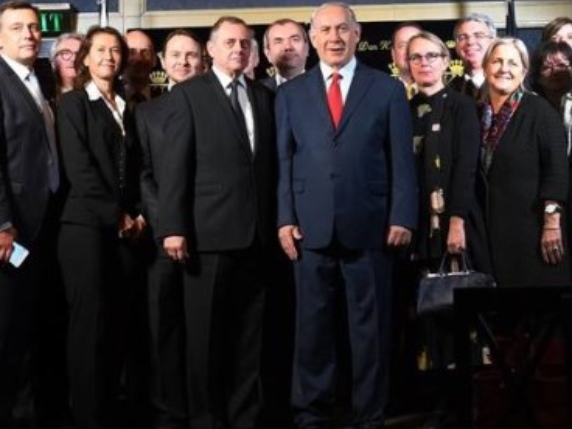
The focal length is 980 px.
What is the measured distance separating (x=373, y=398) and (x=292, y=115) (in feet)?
3.13

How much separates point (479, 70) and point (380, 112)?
2.66ft

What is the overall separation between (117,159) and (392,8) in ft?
9.96

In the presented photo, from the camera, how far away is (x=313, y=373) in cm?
306

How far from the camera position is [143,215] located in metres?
3.42

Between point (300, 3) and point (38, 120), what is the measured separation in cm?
308

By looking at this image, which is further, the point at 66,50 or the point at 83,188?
the point at 66,50

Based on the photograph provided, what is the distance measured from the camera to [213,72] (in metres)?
3.32

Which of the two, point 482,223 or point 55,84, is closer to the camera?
point 482,223

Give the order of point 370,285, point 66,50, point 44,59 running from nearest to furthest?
point 370,285 < point 66,50 < point 44,59

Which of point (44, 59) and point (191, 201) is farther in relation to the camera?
point (44, 59)

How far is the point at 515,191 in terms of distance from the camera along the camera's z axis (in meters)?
3.32

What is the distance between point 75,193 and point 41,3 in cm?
312

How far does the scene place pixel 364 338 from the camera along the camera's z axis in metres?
3.06

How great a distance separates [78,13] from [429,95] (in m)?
3.25

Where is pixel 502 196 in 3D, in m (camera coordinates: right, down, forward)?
(0.74, -0.06, 3.33)

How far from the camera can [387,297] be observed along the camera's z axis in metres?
3.12

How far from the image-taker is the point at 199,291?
10.4ft

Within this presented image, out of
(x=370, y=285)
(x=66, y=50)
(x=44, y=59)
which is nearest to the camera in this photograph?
(x=370, y=285)

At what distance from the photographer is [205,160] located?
3230 millimetres

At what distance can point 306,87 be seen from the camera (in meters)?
3.24

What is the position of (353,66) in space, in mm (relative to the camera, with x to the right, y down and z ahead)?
(225, -494, 3265)

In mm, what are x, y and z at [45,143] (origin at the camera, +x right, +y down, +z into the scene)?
(-789, -233, 3298)
